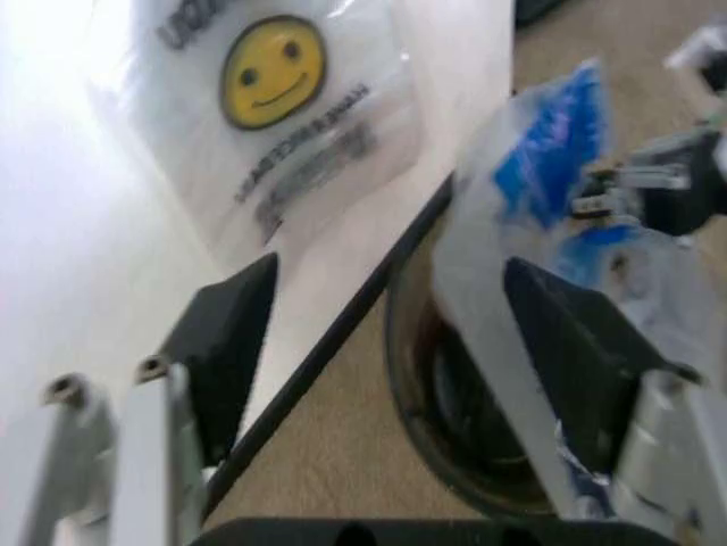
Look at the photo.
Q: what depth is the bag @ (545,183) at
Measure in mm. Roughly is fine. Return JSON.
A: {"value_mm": 277}
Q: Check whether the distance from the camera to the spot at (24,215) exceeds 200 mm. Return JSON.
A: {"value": true}
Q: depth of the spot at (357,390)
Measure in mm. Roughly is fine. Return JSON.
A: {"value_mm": 674}
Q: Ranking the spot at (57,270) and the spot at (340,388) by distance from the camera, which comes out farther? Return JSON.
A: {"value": "spot at (340,388)"}
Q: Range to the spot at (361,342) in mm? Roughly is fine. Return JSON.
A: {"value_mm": 716}
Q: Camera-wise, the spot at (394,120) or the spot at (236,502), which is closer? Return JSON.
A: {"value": "spot at (394,120)"}
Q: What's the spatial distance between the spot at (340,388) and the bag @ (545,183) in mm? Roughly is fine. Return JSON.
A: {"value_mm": 493}
